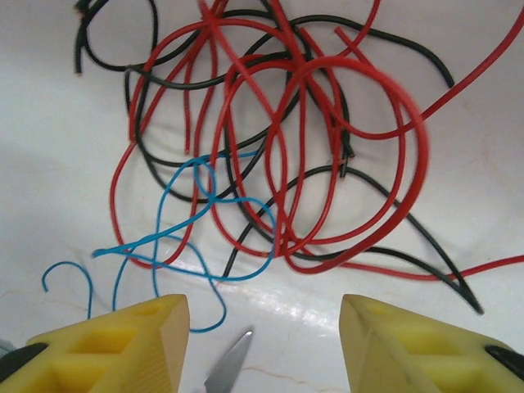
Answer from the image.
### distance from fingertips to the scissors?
0.138 m.

